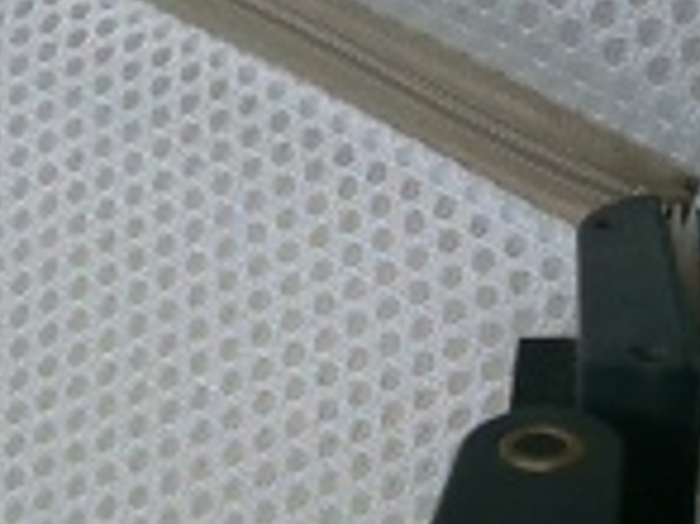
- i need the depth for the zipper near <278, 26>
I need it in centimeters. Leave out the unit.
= 13.7
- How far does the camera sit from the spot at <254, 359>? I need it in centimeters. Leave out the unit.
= 12.1
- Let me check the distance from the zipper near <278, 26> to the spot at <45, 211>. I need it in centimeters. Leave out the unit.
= 4.0
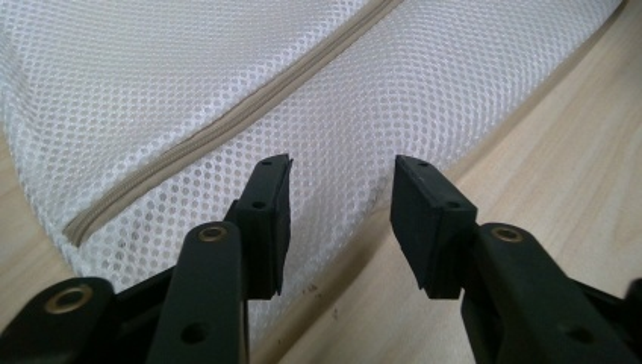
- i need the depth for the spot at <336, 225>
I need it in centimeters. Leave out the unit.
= 11.9
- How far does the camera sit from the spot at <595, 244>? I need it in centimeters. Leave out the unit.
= 12.3
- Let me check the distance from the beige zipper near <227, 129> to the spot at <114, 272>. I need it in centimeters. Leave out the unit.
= 6.4
